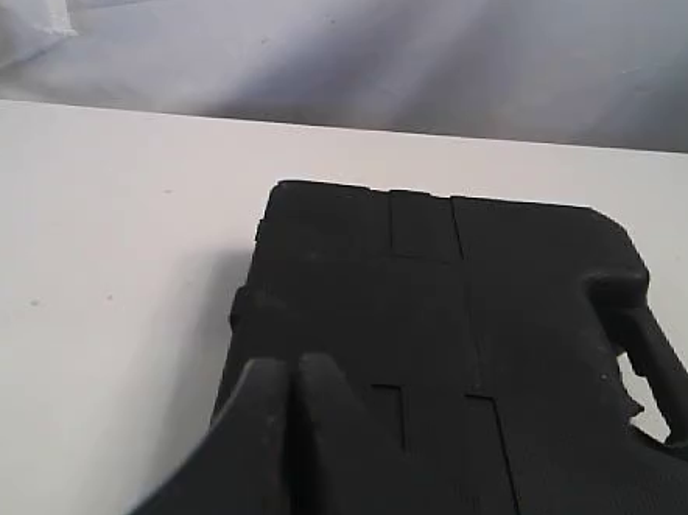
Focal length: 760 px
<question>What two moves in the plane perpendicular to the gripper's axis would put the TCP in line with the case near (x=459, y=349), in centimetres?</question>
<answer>7.4 centimetres to the right; 8.8 centimetres down</answer>
